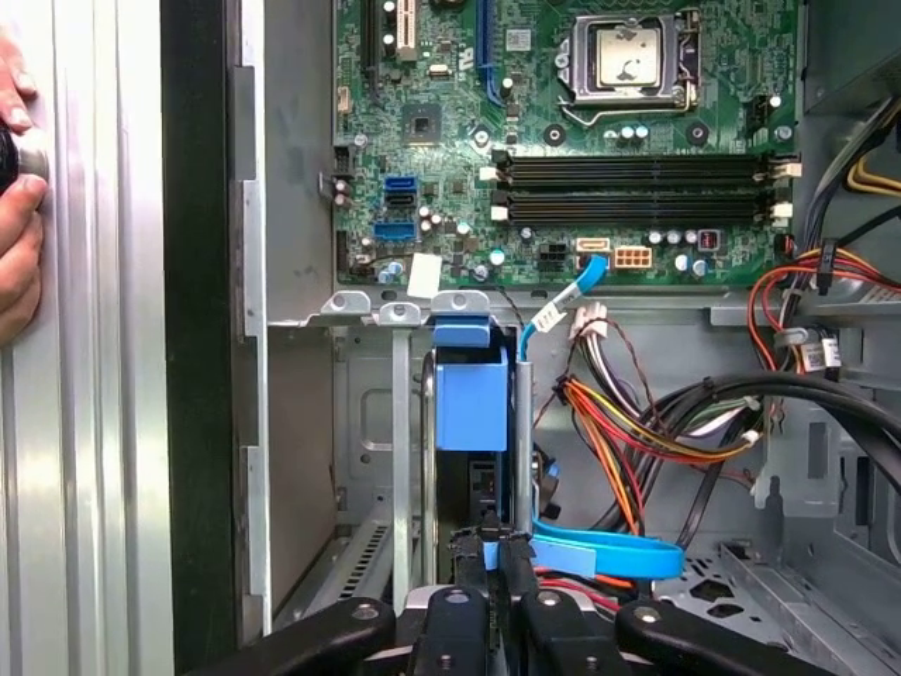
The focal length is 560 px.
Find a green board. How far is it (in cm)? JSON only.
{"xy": [749, 35], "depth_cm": 29.4}
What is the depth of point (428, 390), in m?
0.175
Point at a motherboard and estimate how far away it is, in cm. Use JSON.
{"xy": [521, 140], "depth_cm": 30.3}
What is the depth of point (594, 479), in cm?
31.9
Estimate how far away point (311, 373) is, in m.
0.288
